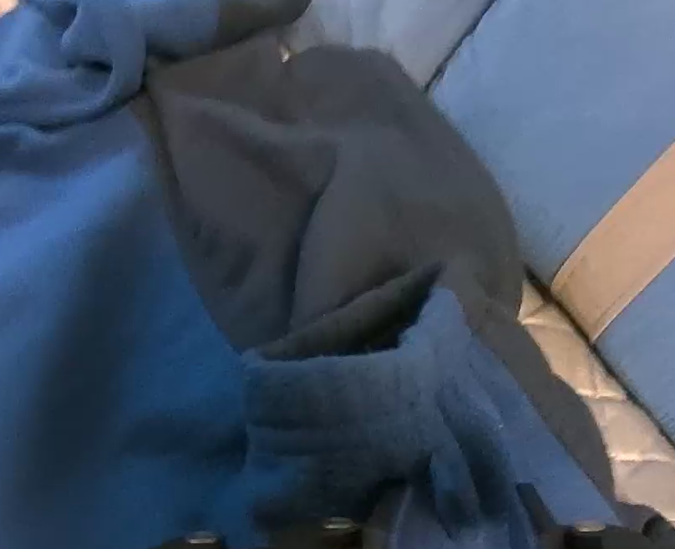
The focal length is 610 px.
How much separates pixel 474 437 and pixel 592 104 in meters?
0.242

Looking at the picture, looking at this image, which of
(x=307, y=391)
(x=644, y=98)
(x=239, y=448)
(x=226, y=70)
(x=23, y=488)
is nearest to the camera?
(x=307, y=391)

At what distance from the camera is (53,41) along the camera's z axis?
0.305 m

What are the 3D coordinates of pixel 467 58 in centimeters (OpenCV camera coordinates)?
(7.7, -13.8, 37.1)

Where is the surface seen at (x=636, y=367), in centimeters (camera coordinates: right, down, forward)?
(16.3, 4.9, 31.1)

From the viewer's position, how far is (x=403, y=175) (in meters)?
0.299

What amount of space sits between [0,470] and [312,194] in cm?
17.5

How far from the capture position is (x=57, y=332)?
9.17 inches

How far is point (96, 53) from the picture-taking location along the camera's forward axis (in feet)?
0.962

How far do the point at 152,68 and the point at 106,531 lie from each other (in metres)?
0.245

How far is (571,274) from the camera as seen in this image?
13.10 inches

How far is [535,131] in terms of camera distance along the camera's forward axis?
0.339m

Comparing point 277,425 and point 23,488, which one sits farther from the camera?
point 23,488

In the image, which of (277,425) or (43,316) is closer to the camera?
(277,425)

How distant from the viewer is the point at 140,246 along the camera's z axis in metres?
0.279

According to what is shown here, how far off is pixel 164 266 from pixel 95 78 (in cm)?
11.2

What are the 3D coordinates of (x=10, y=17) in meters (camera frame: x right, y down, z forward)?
(-0.212, -0.163, 0.328)

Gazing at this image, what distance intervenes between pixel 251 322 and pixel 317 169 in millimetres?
74

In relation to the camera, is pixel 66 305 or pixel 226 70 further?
pixel 226 70

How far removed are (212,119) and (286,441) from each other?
0.682ft

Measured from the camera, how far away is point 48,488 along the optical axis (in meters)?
0.194

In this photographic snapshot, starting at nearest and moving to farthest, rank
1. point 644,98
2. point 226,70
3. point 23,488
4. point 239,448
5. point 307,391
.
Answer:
point 307,391 → point 23,488 → point 239,448 → point 644,98 → point 226,70

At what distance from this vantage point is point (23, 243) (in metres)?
0.255
